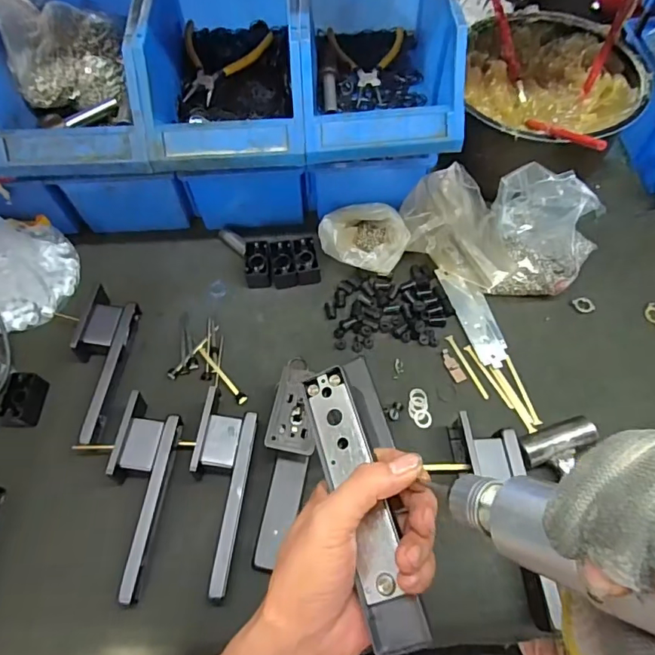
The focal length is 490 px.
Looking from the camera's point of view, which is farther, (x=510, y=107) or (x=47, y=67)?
(x=510, y=107)

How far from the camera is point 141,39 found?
0.440 metres

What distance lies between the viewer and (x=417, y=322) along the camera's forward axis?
572mm

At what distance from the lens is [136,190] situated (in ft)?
1.987

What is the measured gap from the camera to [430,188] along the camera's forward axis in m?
0.576

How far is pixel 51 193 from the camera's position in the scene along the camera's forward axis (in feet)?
1.957

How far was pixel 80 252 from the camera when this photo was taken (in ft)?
2.125

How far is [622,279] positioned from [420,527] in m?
0.481

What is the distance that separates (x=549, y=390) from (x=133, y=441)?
0.439m

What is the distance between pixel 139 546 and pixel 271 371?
0.213 metres

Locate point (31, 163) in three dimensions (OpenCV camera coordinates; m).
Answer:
(-0.295, -0.163, 0.475)

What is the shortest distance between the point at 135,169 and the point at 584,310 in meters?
0.524

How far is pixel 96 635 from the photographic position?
0.459m

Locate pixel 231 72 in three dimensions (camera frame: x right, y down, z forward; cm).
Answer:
(-11.0, -29.4, 55.0)

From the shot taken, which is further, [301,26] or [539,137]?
[539,137]

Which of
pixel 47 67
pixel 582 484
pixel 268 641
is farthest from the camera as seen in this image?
pixel 47 67

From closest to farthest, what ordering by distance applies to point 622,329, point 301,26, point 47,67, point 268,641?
1. point 268,641
2. point 301,26
3. point 47,67
4. point 622,329

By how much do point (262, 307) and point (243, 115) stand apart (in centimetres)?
22.3

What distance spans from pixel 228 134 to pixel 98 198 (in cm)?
24.0

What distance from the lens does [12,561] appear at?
0.479 metres

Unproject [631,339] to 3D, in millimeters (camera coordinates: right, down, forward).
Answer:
(346, 13, 567)

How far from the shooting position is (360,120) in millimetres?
461

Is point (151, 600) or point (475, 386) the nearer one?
point (151, 600)
